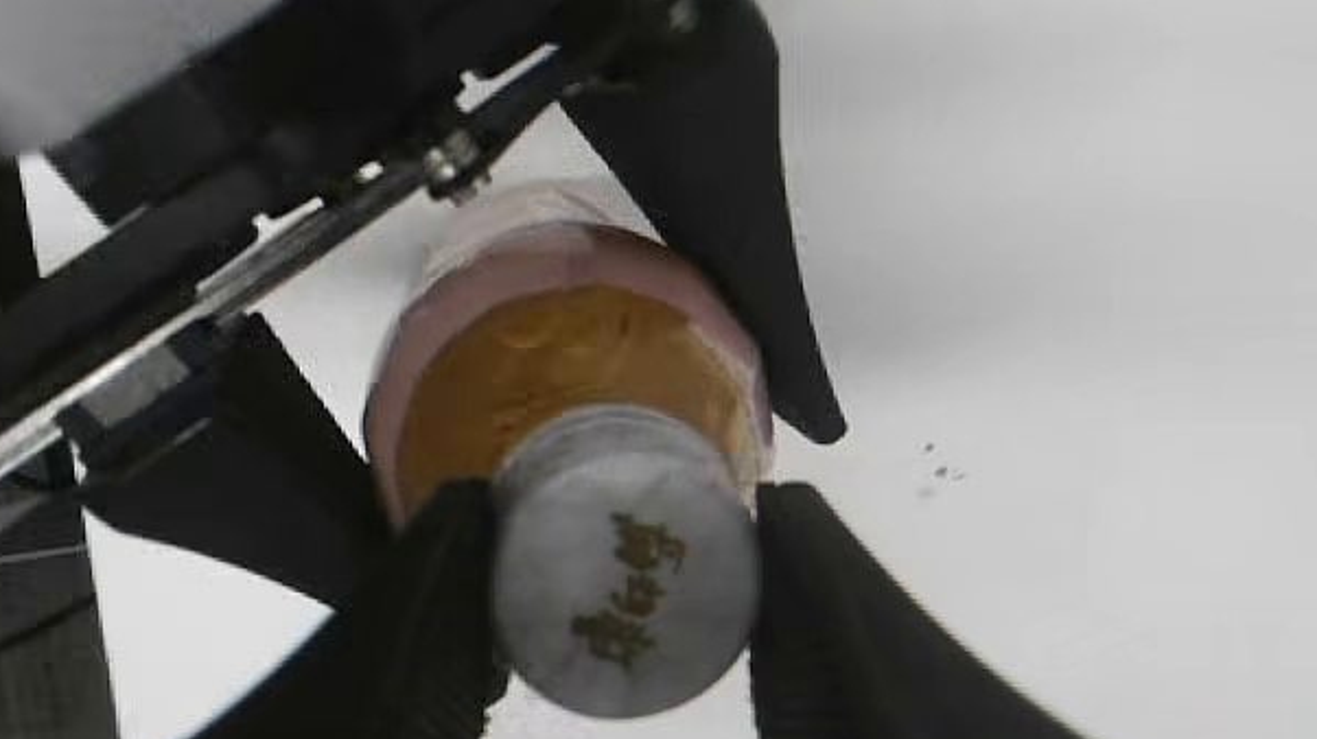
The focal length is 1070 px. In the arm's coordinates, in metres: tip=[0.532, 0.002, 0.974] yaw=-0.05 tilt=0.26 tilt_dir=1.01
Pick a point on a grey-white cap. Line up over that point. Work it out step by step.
Grey-white cap: at (624, 584)
Where the gripper would land: (627, 567)
Error right in the image ≈ -0.002 m
Error up in the image ≈ 0.004 m
Image right, in the arm's axes = (cos(yaw), sin(yaw)) = (cos(-0.05), sin(-0.05)) = (0.999, -0.050)
Image up, in the arm's axes = (-sin(yaw), cos(yaw)) = (0.050, 0.999)
Move = error right × image right + error up × image up = -0.002 × (0.999, -0.050) + 0.004 × (0.050, 0.999) = (-0.002, 0.004) m
New position = tip + move = (0.532, 0.002) + (-0.002, 0.004) = (0.530, 0.006) m
Length of the move = √((-0.002)² + 0.004²) = 0.004 m
Already lined up (within 0.02 m)? 0.004 < 0.02, so yes
